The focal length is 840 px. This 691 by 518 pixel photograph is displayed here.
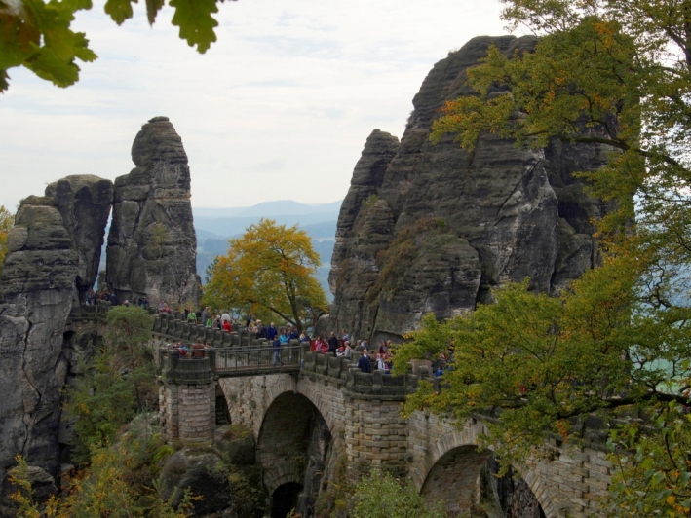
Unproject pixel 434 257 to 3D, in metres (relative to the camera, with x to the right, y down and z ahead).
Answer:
(3.49, -0.06, 33.11)

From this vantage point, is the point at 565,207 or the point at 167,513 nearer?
the point at 167,513

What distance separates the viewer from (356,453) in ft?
85.1

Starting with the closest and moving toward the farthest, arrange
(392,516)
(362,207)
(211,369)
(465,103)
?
(465,103) < (392,516) < (211,369) < (362,207)

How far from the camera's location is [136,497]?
2817 centimetres

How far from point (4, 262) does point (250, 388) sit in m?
18.9

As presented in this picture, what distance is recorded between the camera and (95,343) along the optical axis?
157 ft

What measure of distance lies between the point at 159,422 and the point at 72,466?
12968 mm

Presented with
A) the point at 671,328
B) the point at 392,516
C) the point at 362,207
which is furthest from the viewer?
the point at 362,207

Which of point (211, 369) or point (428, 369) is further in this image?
point (211, 369)

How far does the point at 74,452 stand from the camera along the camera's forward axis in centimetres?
4122

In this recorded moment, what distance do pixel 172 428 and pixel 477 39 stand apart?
23.0 meters

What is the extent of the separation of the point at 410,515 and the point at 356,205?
27.8 metres

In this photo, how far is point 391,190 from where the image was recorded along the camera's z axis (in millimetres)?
41625

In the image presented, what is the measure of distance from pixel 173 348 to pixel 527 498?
1420cm

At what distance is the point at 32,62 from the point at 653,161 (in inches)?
515

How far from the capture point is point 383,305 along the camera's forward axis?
1348 inches

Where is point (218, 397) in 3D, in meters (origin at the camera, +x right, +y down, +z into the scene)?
(-5.76, 6.32, 38.15)

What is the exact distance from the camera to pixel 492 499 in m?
28.0

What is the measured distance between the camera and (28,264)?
44.9 metres

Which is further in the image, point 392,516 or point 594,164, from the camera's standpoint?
point 594,164

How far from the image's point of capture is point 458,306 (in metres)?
32.6

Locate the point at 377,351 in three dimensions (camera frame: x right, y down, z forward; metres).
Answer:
(1.17, 3.40, 30.67)
